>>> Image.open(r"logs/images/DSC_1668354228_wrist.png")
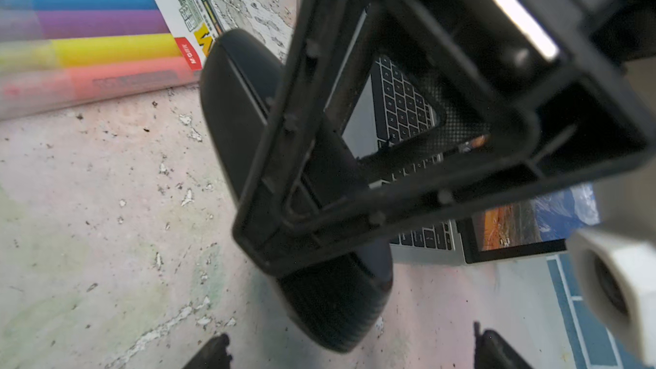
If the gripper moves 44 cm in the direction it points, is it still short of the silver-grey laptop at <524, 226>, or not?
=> no
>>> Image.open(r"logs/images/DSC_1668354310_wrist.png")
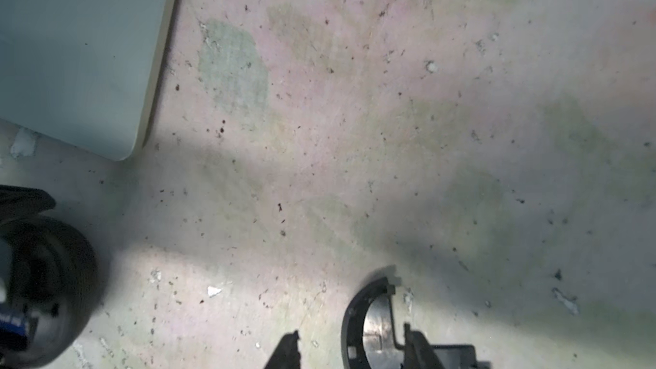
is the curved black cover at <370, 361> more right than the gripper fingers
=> yes
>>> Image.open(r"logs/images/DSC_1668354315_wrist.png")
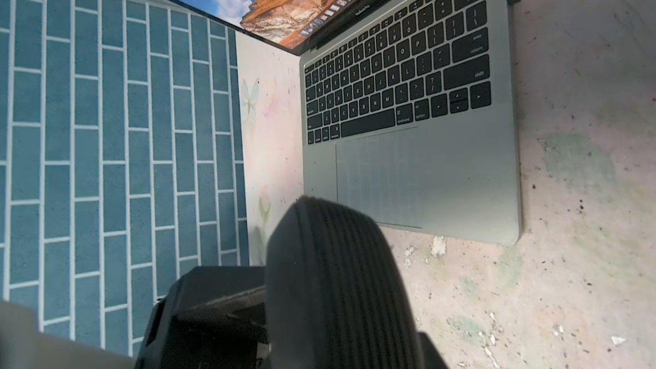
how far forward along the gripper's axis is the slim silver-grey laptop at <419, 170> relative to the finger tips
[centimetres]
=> about 19.7 cm
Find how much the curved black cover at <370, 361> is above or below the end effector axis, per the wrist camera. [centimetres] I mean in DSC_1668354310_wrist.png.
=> down by 4.7 cm
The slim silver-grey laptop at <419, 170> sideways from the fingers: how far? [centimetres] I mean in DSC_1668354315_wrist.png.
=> right by 6.5 cm
